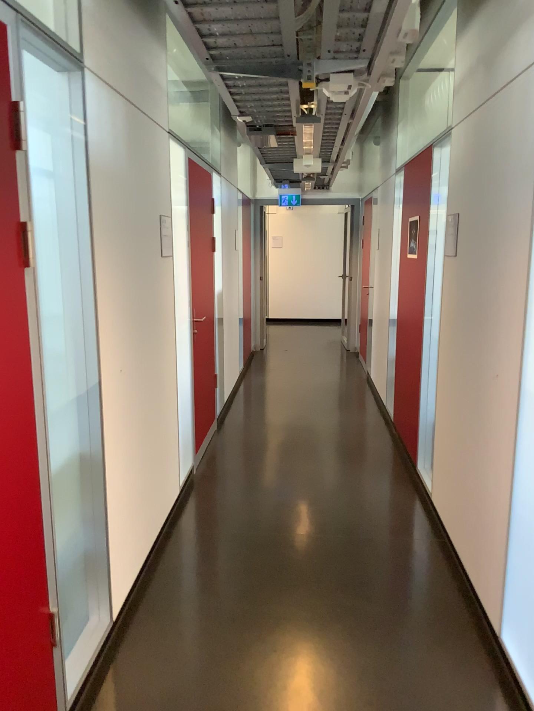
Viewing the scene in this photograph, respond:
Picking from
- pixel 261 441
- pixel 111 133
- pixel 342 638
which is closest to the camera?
pixel 111 133

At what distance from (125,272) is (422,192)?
228 cm

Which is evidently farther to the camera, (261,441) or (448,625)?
(261,441)

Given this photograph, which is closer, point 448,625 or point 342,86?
point 448,625

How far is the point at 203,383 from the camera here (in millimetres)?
4371

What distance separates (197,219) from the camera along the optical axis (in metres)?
4.08

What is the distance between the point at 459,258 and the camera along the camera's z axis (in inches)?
113

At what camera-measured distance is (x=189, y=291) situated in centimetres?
390

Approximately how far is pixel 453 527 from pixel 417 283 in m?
1.82

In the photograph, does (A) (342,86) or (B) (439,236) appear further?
(B) (439,236)

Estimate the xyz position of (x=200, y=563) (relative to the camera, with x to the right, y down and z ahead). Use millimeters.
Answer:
(-325, 1071, 2916)

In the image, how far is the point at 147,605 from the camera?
2568 mm

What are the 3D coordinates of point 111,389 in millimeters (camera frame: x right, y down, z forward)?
(-606, 162, 2309)

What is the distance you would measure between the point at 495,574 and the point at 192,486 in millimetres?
2097

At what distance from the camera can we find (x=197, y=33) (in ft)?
6.96

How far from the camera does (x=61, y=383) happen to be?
212cm

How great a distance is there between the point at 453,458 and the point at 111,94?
225 cm

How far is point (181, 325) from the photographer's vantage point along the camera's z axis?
11.4 ft

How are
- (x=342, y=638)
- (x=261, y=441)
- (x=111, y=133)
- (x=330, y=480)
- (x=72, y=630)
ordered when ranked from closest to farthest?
(x=72, y=630) → (x=111, y=133) → (x=342, y=638) → (x=330, y=480) → (x=261, y=441)

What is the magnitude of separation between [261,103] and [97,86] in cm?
138

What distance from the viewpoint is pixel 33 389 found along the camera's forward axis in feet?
5.22

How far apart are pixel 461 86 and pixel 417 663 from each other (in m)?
2.51

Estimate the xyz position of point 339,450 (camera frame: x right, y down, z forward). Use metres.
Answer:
(0.57, 0.79, 4.53)
